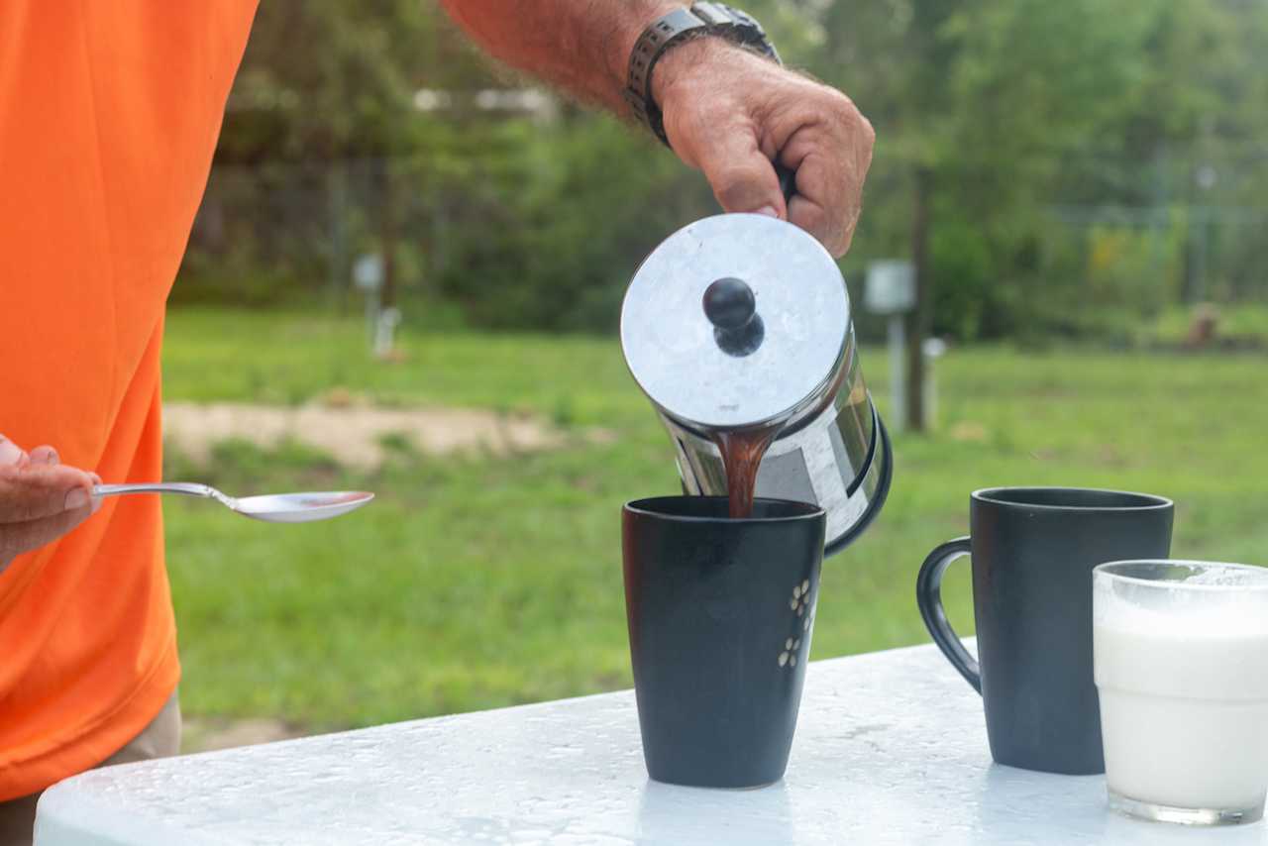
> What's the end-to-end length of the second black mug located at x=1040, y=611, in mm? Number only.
125
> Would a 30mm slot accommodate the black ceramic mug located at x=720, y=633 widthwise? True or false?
false
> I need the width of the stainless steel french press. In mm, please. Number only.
93
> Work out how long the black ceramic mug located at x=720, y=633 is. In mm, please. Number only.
123
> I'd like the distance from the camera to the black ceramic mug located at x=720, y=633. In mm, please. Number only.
1046
